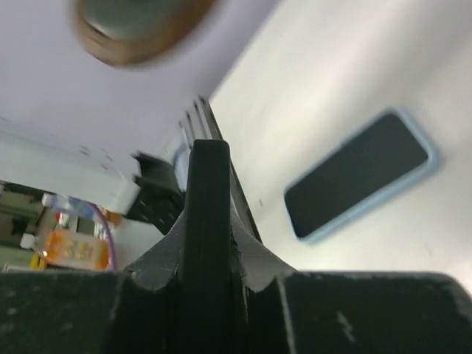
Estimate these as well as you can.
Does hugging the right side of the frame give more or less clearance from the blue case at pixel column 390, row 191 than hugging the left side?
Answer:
less
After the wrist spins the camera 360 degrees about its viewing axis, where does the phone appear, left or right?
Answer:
right
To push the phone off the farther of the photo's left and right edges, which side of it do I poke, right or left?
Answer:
right
